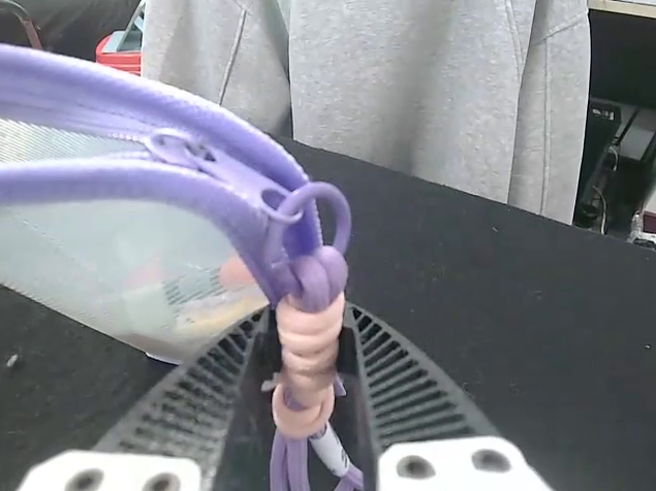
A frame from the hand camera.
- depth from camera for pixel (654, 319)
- ~308 millimetres
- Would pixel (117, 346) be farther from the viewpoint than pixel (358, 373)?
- yep
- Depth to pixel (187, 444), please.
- ~83 millimetres
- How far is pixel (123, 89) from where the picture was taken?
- ~90 millimetres
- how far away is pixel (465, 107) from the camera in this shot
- ~471 millimetres
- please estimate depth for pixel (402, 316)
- ~304 millimetres
